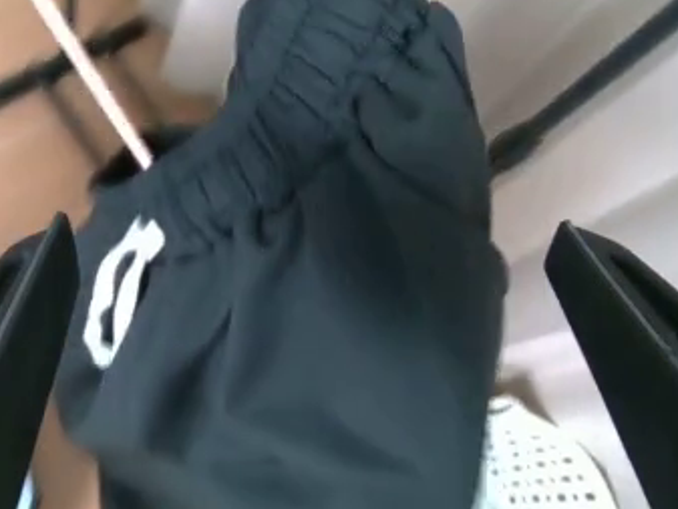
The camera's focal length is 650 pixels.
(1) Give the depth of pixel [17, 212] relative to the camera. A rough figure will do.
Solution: 116 cm
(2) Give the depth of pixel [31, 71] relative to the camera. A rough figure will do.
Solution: 125 cm
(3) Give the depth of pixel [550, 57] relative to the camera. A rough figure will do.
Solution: 78 cm
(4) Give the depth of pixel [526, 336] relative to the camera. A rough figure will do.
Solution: 105 cm
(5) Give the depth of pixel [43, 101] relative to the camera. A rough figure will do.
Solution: 126 cm
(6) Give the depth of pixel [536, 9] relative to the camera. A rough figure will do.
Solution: 76 cm
